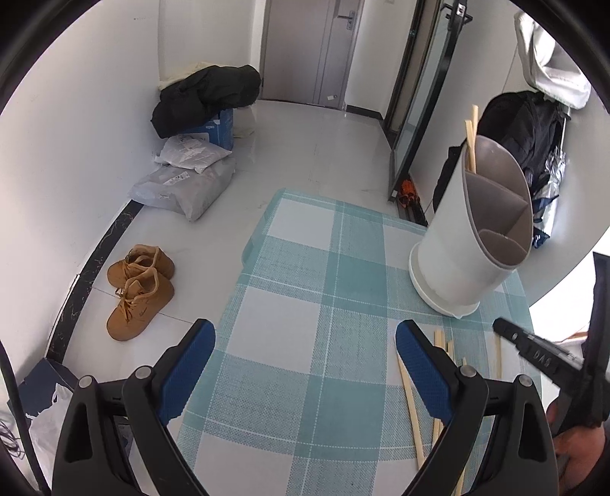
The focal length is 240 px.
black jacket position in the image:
column 206, row 95
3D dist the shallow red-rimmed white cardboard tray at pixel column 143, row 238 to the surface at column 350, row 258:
Not in frame.
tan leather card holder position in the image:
Tan leather card holder not found.
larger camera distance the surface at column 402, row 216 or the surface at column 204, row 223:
The surface at column 402, row 216.
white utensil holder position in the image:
column 458, row 237
